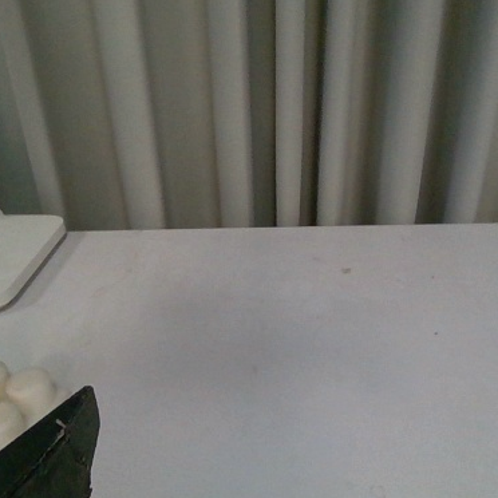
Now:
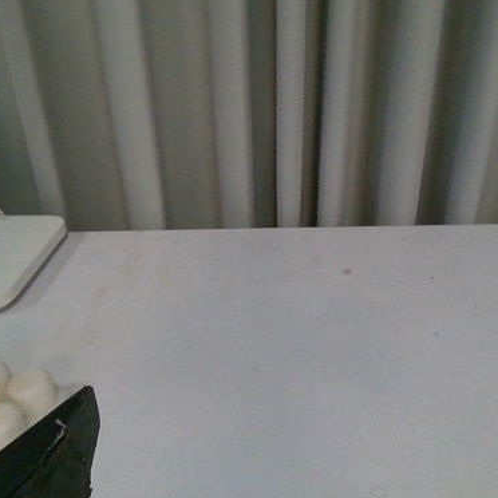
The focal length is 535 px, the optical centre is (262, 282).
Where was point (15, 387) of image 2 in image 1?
[14, 387]
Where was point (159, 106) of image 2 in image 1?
[159, 105]
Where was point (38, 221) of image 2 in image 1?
[37, 220]
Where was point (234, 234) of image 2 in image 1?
[234, 234]
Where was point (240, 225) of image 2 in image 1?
[239, 224]
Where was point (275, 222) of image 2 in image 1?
[274, 222]
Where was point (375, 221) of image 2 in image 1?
[375, 220]
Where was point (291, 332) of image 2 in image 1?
[290, 331]
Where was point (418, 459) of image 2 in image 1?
[418, 459]
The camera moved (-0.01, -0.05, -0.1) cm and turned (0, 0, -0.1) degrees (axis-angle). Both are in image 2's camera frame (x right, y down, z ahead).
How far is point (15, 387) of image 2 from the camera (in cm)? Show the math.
Same point in image 1: (14, 387)
Lens distortion: small
With the camera's turn undone = (14, 387) rotated by (0, 0, 0.1) degrees = (14, 387)
Shift in x = 14 - 15 = -1 px, too small to triangulate
Depth by eye ≈ 32.7 cm
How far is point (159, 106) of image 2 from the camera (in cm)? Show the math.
Same point in image 1: (159, 105)
Lens distortion: small
With the camera's turn undone = (159, 105) rotated by (0, 0, 0.1) degrees = (159, 105)
Shift in y = 105 - 106 = -1 px, too small to triangulate
Depth by eye ≈ 57.4 cm
